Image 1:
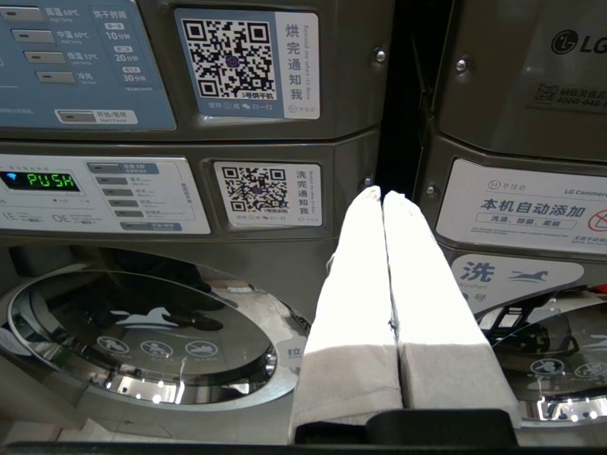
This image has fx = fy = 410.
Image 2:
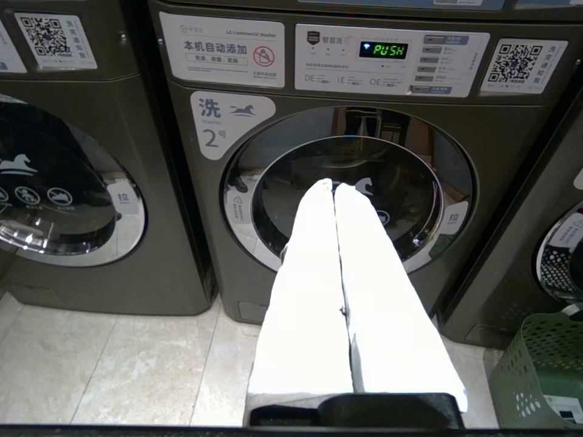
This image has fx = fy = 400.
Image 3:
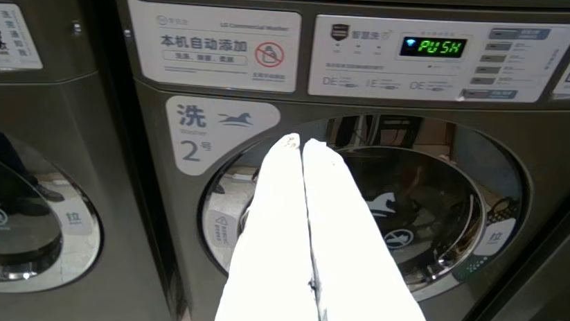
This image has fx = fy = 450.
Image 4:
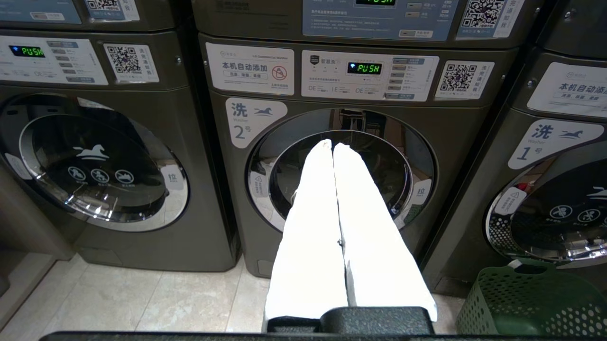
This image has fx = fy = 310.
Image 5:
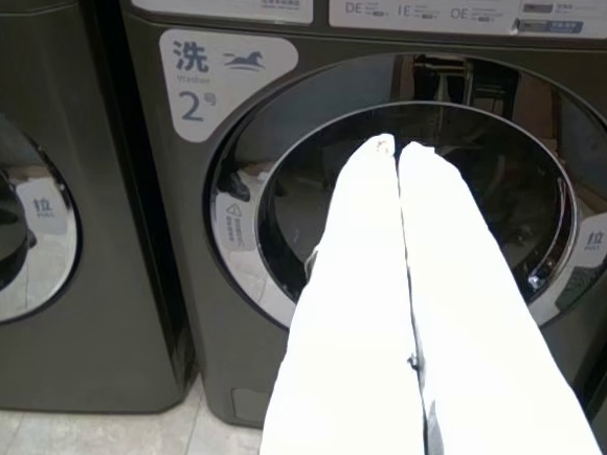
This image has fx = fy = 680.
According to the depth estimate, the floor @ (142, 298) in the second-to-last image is 1245 mm from the camera.
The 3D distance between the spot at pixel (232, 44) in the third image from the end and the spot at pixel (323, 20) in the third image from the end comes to 105 mm.
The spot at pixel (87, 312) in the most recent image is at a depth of 1118 mm.
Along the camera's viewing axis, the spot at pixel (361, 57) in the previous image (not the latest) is 635 mm out.
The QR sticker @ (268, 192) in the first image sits 419 mm from the camera.
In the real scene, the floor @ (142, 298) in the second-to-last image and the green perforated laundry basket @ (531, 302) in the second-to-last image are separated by 1493 mm, point to point.
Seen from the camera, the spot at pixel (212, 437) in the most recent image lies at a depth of 1327 mm.
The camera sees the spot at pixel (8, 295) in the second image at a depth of 1389 mm.
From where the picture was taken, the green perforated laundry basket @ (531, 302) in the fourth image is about 1137 mm away.
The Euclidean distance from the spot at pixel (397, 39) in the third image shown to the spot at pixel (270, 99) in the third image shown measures 165 mm.
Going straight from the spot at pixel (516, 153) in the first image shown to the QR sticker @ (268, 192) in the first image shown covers 233 mm.
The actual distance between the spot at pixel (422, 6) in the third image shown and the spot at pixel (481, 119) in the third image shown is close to 188 mm.
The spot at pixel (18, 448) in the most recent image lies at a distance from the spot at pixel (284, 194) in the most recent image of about 810 mm.
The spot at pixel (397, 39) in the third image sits 511 mm from the camera.
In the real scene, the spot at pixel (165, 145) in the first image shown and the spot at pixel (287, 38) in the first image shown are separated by 149 mm, point to point.
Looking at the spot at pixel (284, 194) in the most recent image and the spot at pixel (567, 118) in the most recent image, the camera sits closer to the spot at pixel (567, 118) in the most recent image.
